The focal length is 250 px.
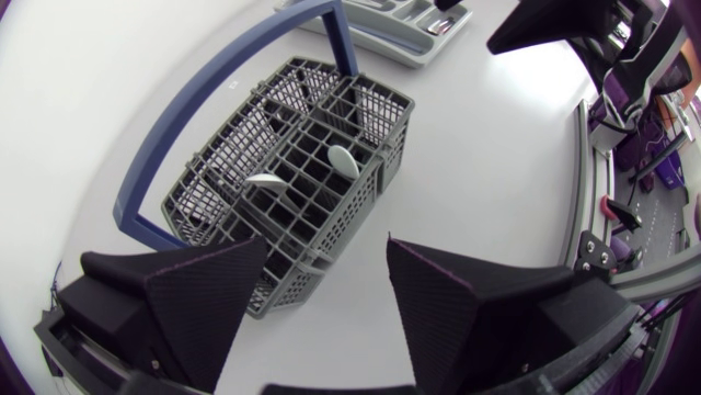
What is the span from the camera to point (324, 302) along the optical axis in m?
0.255

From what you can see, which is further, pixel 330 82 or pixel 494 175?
pixel 494 175

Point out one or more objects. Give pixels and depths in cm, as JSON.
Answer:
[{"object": "drawer organizer", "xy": [394, 17], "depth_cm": 40.6}]

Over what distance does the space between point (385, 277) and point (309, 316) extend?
0.319 ft

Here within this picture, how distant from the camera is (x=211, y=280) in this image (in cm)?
6.3

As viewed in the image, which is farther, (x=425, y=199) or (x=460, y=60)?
(x=460, y=60)

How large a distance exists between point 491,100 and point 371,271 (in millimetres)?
324

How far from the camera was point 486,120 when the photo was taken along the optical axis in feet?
1.065

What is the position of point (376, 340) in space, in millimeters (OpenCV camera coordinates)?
(40, 177, 230)

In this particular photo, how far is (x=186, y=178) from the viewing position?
0.205 m

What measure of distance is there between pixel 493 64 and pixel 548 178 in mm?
242

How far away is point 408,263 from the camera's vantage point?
0.260 ft

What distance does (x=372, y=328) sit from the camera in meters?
0.236

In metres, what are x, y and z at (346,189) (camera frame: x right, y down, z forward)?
(0.005, 0.008, 0.188)

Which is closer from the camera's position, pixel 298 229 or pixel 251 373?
pixel 298 229

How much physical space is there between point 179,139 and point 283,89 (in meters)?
0.288

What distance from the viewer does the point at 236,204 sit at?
0.605ft

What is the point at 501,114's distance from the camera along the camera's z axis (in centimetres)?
32.6
